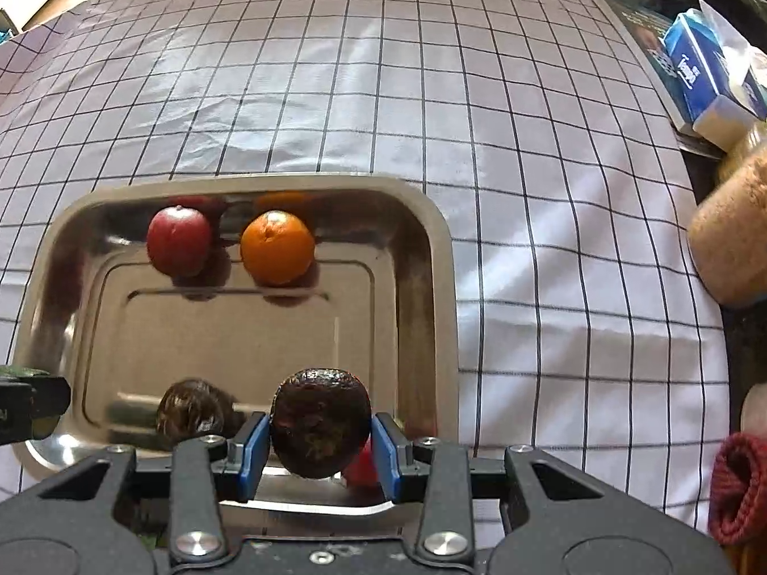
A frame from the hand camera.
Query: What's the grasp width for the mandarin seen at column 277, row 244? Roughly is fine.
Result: 4 cm
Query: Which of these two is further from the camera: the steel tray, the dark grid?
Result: the dark grid
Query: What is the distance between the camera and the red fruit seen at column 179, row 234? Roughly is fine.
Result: 23 cm
